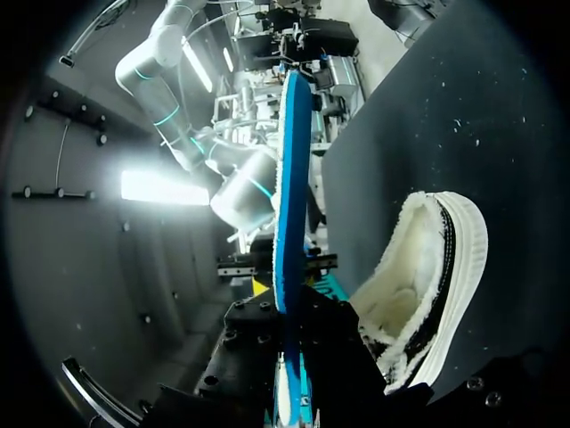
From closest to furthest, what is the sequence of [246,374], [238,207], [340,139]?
[246,374] → [238,207] → [340,139]

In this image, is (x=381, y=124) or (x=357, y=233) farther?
(x=357, y=233)

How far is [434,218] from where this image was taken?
96 millimetres

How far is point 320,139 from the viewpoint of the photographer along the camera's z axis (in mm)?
3072

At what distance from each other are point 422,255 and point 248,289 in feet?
6.02

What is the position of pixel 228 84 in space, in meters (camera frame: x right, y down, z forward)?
(-1.848, -4.029, 4.345)

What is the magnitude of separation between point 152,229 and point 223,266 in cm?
339.8

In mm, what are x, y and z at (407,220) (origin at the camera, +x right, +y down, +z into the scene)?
(94, 1, 130)

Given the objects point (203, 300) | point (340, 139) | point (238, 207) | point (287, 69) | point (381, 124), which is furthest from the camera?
point (203, 300)

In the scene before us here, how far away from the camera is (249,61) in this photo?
155.0 centimetres

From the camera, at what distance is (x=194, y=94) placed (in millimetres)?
3144

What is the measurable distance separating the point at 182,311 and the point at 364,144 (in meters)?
4.21

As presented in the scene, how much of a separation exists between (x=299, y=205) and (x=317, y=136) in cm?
335.5

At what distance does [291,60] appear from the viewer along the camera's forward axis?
1.52 meters

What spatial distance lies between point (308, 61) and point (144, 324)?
438.4cm

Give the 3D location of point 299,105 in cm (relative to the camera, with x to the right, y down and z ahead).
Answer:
(0.4, -4.4, 6.3)

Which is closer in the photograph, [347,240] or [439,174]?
[439,174]

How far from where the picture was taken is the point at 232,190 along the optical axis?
347 mm

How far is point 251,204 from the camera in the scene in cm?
35.1

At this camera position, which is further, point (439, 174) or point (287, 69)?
point (287, 69)

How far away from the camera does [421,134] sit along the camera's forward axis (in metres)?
0.14

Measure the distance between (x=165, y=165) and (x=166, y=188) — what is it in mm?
1093

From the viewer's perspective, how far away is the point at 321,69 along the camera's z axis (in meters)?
1.43
